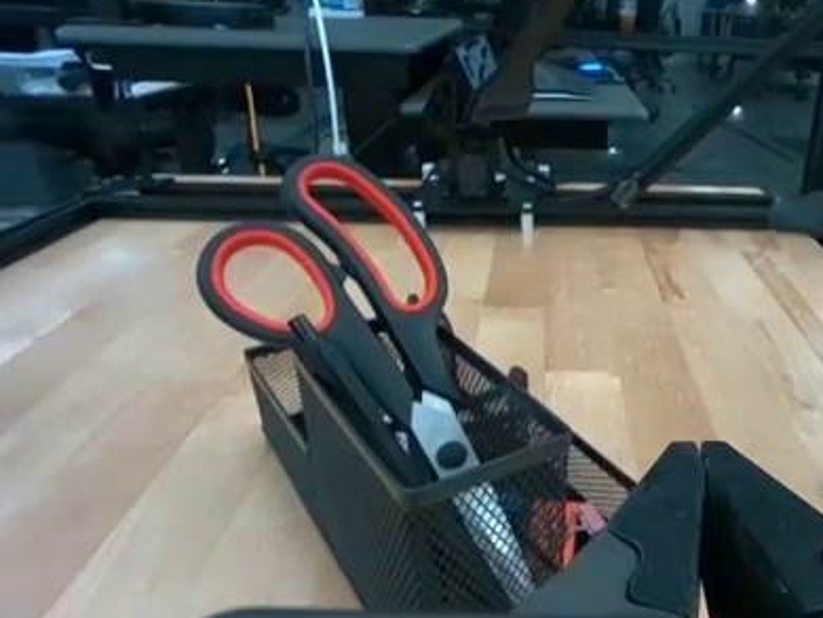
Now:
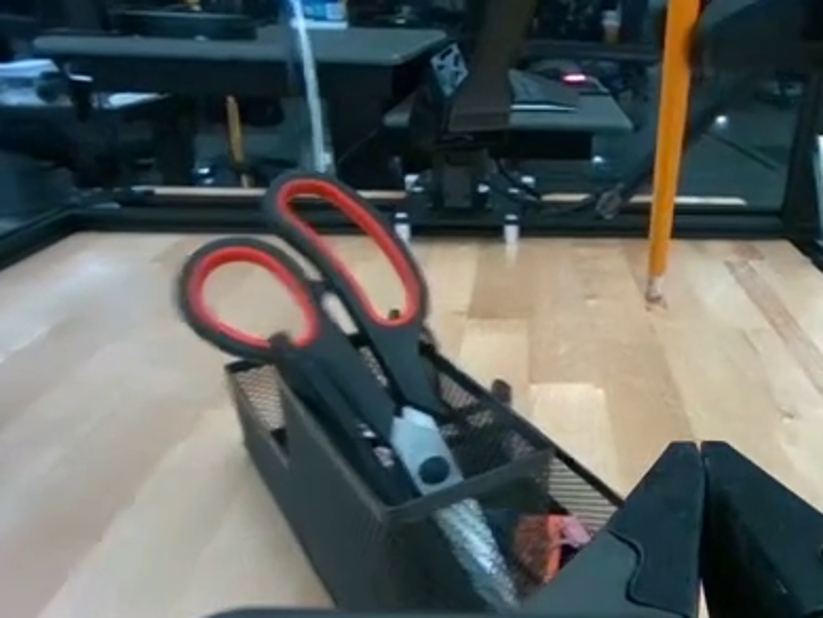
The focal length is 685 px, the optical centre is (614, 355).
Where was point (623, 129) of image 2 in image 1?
[639, 119]
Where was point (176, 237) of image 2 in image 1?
[196, 224]
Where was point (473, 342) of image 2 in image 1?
[489, 330]
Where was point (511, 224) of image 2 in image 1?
[527, 213]
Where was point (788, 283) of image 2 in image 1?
[805, 274]
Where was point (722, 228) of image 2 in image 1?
[739, 218]
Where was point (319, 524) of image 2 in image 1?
[337, 507]
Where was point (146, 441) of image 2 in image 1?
[167, 425]
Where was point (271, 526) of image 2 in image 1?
[289, 509]
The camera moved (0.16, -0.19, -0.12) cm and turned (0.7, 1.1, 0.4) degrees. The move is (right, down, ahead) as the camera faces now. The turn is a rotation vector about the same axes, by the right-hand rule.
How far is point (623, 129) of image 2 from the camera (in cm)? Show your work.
Same point in image 1: (639, 119)
Lens distortion: small
Without the rotation = (639, 119) rotated by (-0.7, -1.1, -0.4) degrees = (624, 128)
Disparity in x = 624 - 623 = 1 px, too small to triangulate
Depth ≈ 101.6 cm
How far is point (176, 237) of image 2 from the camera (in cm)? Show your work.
Same point in image 1: (196, 224)
Lens distortion: small
Without the rotation = (196, 224) rotated by (-0.7, -1.1, -0.4) degrees = (178, 234)
Disparity in y = 234 - 237 = -3 px, too small to triangulate
Depth ≈ 66.1 cm
